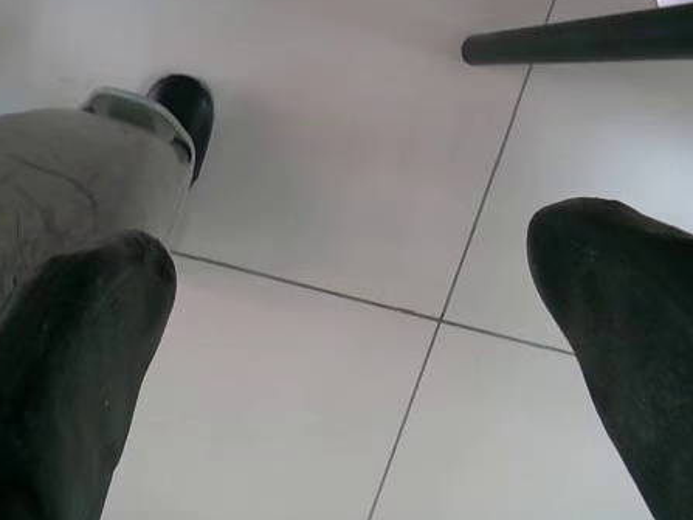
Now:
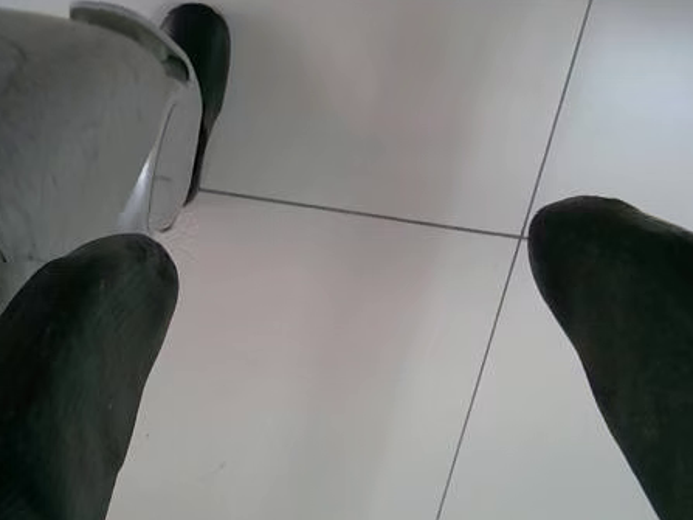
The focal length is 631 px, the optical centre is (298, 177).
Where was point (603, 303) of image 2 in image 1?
on the gripper
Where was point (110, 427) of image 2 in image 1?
on the gripper
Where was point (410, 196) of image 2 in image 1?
[328, 265]
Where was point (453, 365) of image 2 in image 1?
[366, 449]
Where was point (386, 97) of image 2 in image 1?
[308, 162]
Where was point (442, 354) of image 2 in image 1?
[355, 436]
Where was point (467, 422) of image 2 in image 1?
[379, 513]
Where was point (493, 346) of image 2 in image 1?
[411, 433]
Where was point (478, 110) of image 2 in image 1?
[403, 185]
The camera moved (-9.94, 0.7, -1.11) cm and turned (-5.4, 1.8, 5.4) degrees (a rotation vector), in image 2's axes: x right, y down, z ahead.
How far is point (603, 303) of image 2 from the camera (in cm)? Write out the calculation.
In image 1: it moves with the camera, so can't triangulate
Estimated depth ~ 8.3 cm
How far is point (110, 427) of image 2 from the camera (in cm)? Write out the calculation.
In image 1: it moves with the camera, so can't triangulate
Estimated depth ~ 7.7 cm
